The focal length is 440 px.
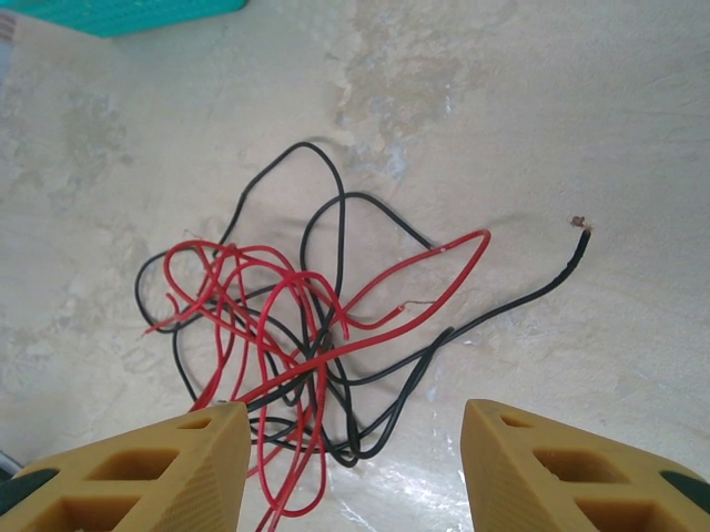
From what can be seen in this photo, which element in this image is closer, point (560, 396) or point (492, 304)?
point (560, 396)

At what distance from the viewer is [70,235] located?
41.7 centimetres

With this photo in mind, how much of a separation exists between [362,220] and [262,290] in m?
0.09

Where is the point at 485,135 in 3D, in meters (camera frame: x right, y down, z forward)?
(0.072, -0.069, 0.236)

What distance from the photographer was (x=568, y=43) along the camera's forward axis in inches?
8.67

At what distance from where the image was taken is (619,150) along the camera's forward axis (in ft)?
0.67

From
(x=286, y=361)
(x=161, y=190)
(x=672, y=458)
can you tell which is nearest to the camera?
(x=672, y=458)

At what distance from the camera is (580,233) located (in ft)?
0.68

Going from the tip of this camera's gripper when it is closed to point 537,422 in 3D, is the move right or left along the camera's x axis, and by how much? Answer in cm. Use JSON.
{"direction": "right", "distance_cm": 3.3}

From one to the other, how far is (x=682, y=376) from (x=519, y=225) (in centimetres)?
9.5

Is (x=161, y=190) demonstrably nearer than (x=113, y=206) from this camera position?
Yes

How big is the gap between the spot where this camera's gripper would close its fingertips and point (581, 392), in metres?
0.15

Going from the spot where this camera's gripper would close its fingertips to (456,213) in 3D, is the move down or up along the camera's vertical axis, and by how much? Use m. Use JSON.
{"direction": "up", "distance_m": 0.061}

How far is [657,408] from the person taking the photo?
186 millimetres

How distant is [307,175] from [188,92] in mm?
151

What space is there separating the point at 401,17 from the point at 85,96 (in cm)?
33.8

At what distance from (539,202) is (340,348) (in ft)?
0.41

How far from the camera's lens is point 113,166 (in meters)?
0.40

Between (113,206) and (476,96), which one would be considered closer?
(476,96)

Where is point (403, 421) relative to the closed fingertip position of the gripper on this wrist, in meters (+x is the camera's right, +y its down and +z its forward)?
(0.027, 0.053, 0.146)

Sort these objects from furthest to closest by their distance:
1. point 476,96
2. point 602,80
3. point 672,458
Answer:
point 476,96 > point 602,80 > point 672,458

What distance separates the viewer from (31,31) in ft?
1.65

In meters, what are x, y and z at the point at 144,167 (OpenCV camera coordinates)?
(-0.179, -0.082, 0.374)

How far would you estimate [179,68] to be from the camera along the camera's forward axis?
367 millimetres

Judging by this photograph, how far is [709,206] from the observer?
186mm

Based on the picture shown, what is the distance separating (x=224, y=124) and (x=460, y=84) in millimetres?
181

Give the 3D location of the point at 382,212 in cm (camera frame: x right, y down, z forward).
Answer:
(1.8, -3.0, 26.0)
